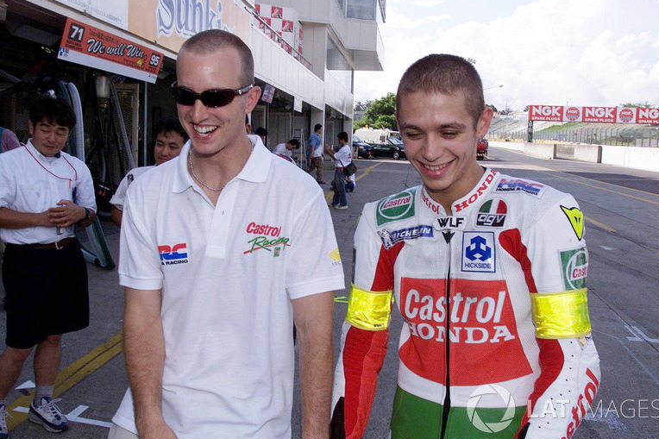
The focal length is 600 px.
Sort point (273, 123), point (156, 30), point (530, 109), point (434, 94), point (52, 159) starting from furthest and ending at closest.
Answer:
point (530, 109)
point (273, 123)
point (156, 30)
point (52, 159)
point (434, 94)

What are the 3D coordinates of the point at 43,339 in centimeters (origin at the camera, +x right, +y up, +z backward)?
(-173, -73, -362)

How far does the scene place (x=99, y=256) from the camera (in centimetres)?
770

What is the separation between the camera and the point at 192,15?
13.1m

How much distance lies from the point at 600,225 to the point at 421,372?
12803mm

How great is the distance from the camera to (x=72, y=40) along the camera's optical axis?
8.16 metres

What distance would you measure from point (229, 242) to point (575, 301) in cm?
107

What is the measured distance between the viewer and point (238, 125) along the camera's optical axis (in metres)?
2.11

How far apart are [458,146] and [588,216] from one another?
1429cm

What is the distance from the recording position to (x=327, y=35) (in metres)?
33.2

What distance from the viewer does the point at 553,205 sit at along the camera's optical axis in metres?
1.78

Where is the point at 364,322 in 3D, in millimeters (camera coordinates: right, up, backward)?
(117, -344, -2001)

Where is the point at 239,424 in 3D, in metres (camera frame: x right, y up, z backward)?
(-0.28, -0.64, -1.87)

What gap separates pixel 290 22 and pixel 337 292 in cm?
2366

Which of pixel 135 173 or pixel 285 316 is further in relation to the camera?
pixel 135 173

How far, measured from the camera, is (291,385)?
2.06 meters

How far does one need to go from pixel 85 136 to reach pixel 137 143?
3.08 ft

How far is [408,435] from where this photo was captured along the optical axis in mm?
1994

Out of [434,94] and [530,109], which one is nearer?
[434,94]

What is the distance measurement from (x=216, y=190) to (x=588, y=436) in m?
3.10

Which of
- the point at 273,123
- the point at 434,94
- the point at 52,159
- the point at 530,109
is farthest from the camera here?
the point at 530,109

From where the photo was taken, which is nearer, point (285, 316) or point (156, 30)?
point (285, 316)

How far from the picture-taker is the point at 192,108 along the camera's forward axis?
2.05 m
